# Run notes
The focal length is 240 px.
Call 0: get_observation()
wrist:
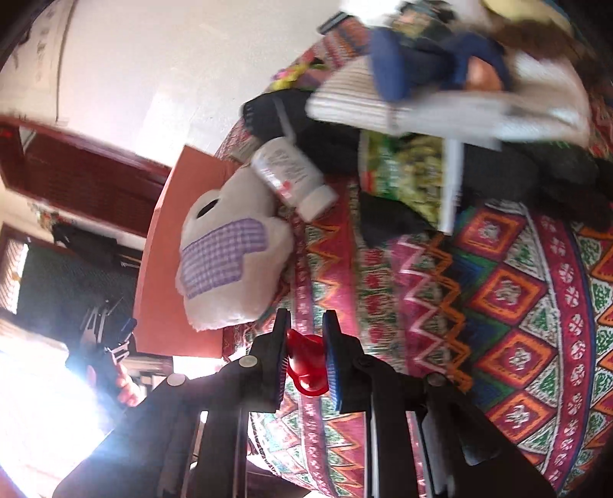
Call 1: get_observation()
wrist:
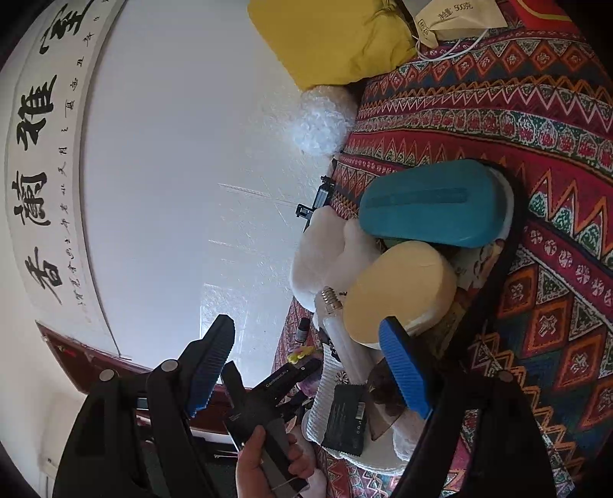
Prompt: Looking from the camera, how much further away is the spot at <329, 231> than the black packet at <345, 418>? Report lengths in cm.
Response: 11.1

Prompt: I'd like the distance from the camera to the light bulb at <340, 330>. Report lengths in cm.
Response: 19.7

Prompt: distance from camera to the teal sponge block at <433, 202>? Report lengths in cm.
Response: 14.3

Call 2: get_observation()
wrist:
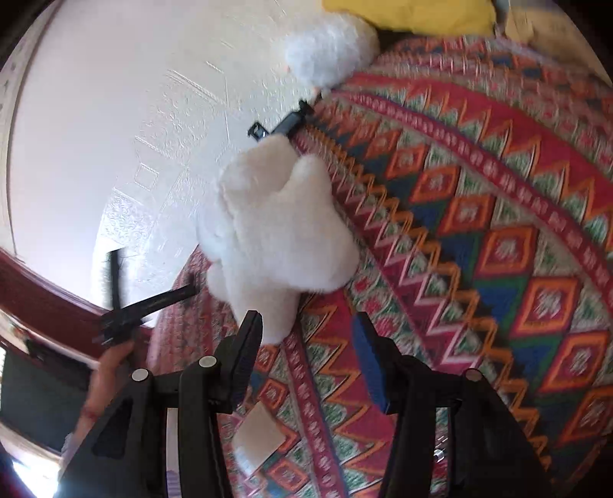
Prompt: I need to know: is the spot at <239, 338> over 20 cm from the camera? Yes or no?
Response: No

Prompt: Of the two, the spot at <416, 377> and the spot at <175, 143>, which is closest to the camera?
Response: spot at <416, 377>

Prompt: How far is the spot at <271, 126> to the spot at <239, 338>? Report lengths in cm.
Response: 48.6

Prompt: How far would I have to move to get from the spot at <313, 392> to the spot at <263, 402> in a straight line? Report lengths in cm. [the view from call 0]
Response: 5.1

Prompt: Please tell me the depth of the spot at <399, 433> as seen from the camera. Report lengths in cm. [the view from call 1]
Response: 12.0

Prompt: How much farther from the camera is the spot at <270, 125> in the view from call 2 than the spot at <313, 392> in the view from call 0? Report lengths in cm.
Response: 34.7

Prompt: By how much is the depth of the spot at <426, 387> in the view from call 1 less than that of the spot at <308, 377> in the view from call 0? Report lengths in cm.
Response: 4.5

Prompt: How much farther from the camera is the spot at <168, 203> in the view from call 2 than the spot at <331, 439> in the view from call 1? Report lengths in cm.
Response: 34.8

